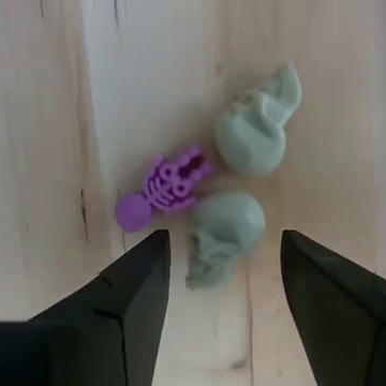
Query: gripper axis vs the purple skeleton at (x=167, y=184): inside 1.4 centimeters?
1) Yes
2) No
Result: 2)
